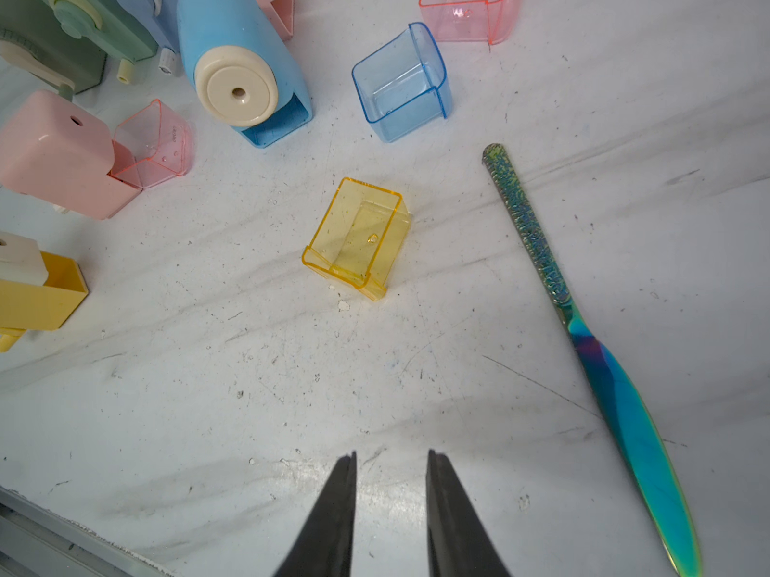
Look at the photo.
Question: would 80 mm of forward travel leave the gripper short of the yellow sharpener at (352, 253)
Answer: yes

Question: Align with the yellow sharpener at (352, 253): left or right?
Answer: Left, that's it.

